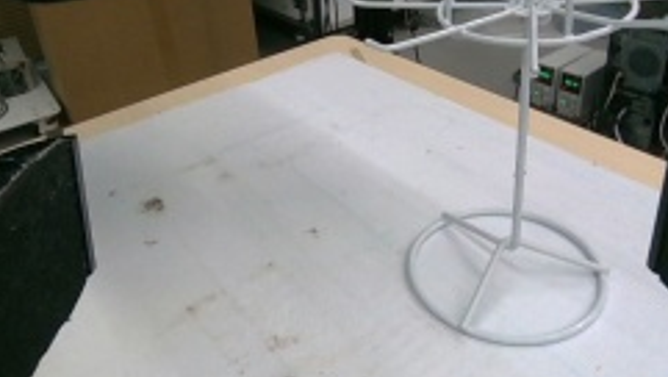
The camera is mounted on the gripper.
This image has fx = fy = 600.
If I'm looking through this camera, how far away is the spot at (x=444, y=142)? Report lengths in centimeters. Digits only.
61.3
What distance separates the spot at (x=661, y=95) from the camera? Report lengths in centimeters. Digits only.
174.8
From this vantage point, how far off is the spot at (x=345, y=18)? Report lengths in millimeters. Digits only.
2018
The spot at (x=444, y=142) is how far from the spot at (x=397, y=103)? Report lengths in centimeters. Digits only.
10.5
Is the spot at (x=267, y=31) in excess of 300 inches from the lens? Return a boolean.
False
